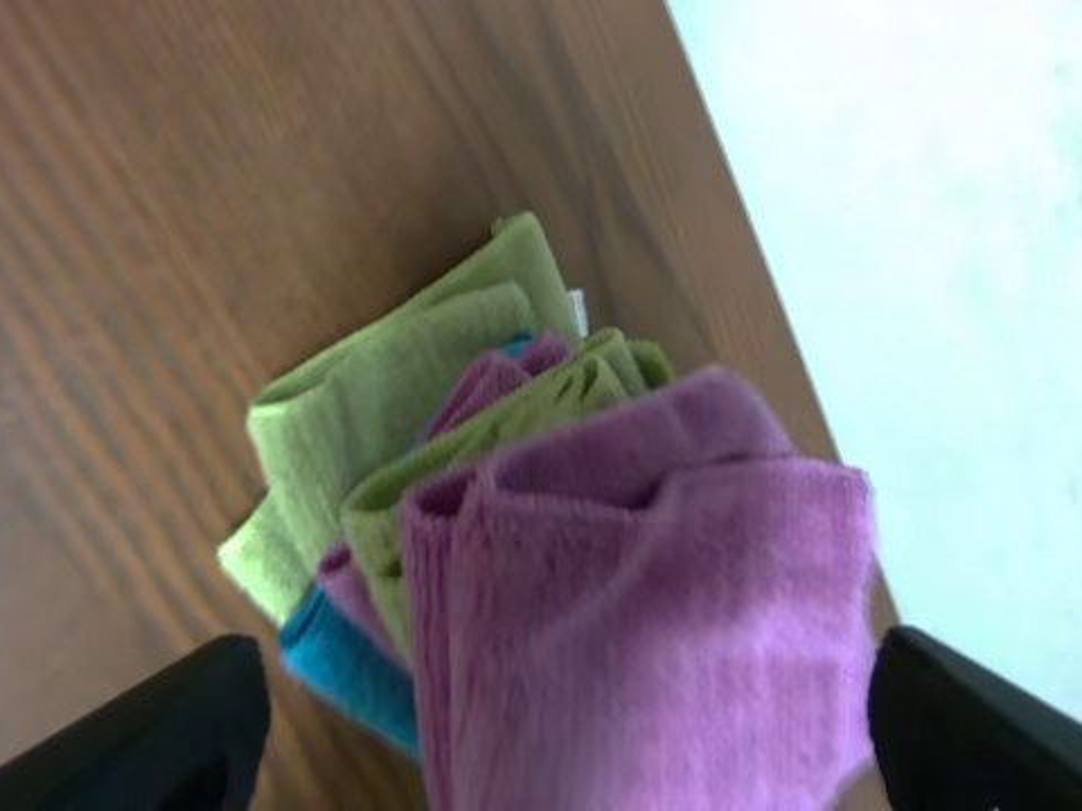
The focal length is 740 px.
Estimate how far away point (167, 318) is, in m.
0.236
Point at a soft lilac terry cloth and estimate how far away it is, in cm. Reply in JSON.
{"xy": [636, 559], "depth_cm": 16.4}
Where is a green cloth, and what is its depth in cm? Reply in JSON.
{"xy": [341, 413], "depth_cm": 23.6}
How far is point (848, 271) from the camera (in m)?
0.416
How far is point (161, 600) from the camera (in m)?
0.235
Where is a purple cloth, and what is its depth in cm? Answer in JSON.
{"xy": [497, 372], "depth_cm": 22.7}
